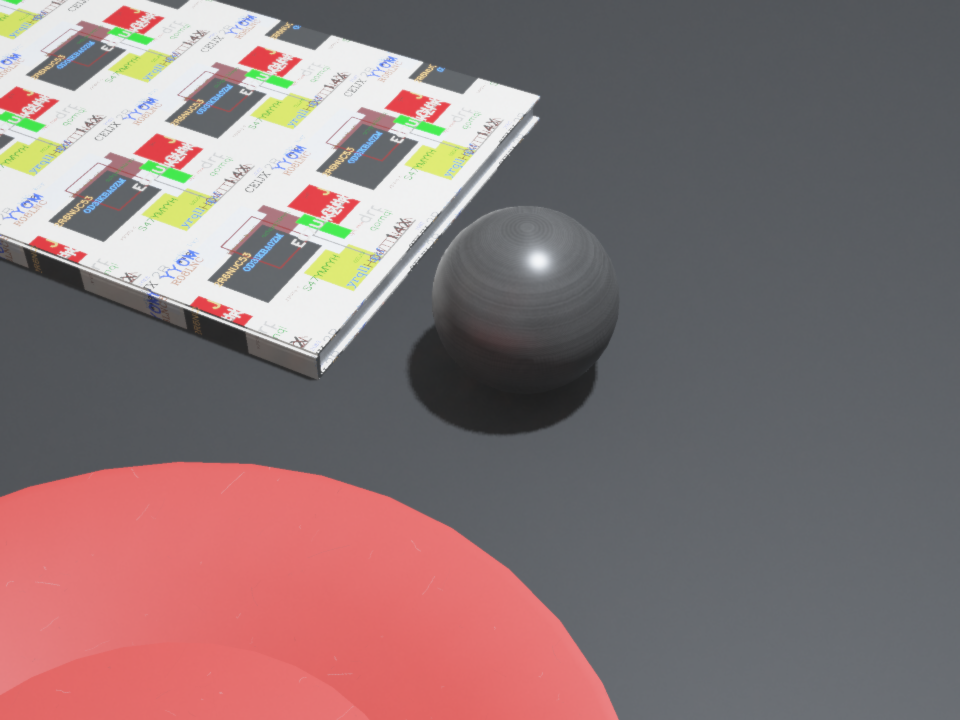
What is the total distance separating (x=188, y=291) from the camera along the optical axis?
1.539ft

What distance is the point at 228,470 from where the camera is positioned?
40.4 cm

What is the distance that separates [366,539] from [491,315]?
0.074 m

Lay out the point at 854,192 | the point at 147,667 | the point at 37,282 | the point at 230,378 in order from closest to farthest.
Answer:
the point at 147,667
the point at 230,378
the point at 37,282
the point at 854,192

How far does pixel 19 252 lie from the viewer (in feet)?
1.609

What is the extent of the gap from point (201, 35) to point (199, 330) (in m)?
0.163

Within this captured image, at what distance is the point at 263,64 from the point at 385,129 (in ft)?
0.215

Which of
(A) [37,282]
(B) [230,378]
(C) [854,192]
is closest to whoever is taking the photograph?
(B) [230,378]

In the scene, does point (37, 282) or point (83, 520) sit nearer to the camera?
point (83, 520)

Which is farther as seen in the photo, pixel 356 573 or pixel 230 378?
pixel 230 378

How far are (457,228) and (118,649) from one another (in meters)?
0.198

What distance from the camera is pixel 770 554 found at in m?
0.406

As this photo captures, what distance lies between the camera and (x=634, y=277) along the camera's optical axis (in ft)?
1.606

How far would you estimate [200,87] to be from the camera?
552mm

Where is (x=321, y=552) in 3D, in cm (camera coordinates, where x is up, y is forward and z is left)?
(-5.2, 39.0, 4.3)

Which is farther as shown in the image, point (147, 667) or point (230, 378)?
point (230, 378)

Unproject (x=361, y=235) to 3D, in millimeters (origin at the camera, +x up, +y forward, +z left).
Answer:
(42, 489, 40)

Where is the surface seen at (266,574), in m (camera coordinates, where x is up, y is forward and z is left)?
(-0.057, 0.388, 0.057)

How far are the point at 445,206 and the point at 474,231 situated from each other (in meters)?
0.077

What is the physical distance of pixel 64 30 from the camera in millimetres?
581

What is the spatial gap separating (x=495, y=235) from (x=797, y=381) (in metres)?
0.110

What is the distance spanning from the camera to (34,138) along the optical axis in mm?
529

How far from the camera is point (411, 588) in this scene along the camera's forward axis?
1.249 ft
